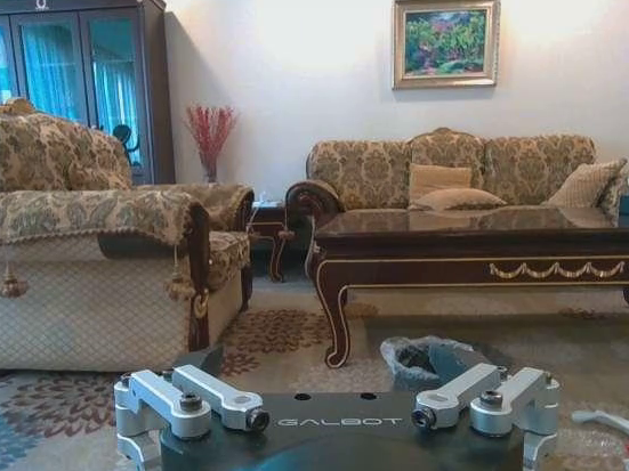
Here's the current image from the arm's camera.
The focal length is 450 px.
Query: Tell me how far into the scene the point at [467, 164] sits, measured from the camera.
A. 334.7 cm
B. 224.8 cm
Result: A.
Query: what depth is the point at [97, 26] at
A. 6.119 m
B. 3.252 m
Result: B.
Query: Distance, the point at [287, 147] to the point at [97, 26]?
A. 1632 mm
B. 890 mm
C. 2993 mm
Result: A.
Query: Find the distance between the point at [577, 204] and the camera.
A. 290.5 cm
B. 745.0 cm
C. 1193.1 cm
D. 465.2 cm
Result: A.
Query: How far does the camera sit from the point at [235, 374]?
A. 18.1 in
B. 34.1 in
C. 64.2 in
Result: C.
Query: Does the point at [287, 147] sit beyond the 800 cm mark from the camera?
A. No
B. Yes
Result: A.
